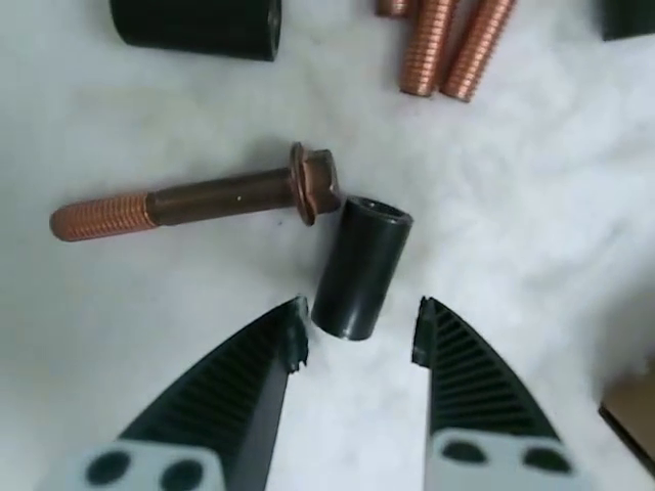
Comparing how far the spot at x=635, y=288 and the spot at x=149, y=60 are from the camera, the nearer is the spot at x=149, y=60.
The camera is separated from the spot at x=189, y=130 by thirteen centimetres.
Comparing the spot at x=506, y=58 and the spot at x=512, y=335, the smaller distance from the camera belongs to the spot at x=506, y=58.
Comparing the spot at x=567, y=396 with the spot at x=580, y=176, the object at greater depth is the spot at x=567, y=396.
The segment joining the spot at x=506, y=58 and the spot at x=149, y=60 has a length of nine centimetres.
